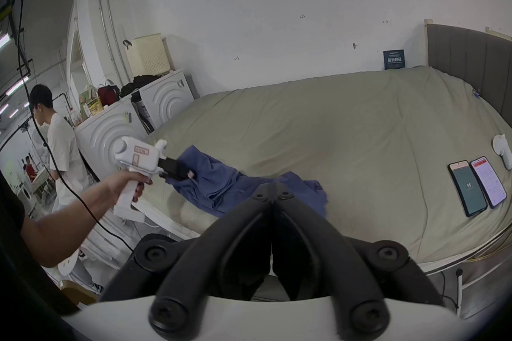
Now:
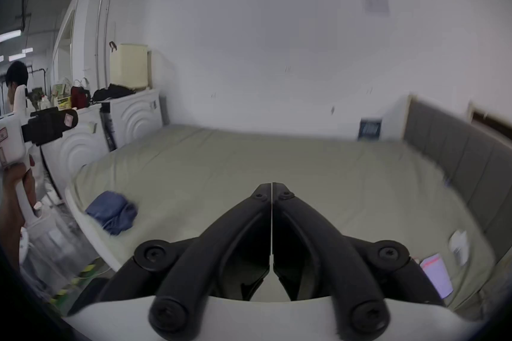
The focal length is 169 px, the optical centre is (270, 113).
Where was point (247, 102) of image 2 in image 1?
[269, 56]
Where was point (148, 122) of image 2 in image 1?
[180, 99]
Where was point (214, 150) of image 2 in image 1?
[249, 103]
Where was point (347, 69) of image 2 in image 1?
[359, 5]
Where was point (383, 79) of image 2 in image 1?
[396, 10]
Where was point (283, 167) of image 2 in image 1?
[318, 101]
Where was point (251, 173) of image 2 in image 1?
[288, 111]
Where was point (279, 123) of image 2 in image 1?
[305, 68]
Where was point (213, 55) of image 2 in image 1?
[227, 21]
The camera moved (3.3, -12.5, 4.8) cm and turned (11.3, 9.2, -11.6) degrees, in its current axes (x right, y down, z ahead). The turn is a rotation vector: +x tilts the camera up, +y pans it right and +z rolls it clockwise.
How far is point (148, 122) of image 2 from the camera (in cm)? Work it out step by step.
In image 1: (180, 99)
Lens distortion: too large to triangulate
Estimated depth ~ 130.4 cm
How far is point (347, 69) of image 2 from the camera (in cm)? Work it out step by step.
In image 1: (359, 5)
Lens distortion: too large to triangulate
Estimated depth ~ 109.8 cm
